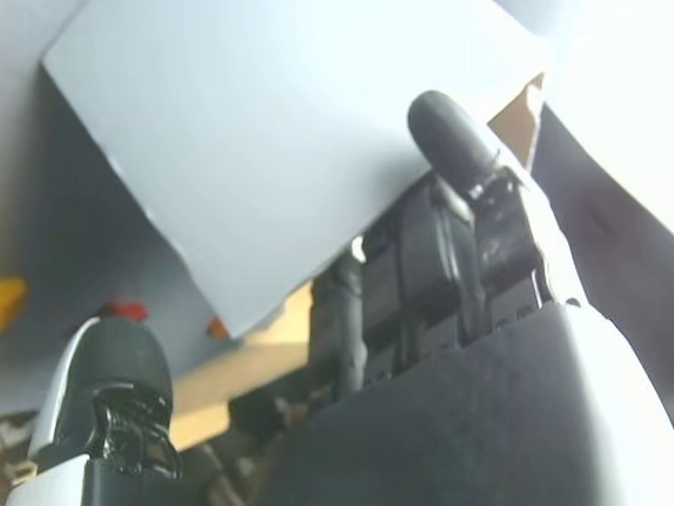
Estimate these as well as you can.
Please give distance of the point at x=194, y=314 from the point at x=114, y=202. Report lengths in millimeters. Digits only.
250
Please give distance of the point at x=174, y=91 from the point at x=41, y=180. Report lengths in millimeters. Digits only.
135
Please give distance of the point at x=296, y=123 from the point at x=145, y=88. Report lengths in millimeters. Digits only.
71
